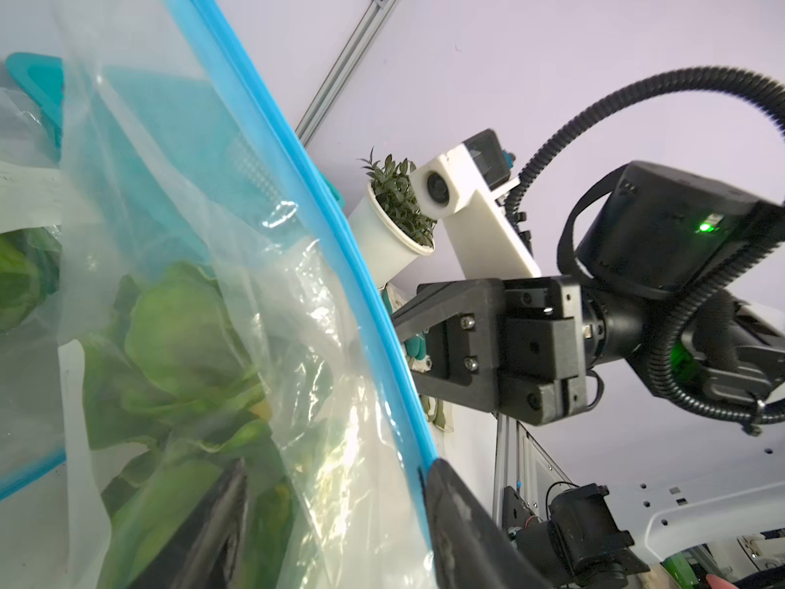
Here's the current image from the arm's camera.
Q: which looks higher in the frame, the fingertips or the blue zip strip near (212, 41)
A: the blue zip strip near (212, 41)
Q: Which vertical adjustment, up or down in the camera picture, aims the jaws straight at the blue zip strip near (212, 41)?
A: up
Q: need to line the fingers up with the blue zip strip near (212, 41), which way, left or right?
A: left
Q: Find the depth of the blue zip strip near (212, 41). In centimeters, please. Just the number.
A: 8.1
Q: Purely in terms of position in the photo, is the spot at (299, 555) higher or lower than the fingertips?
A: lower
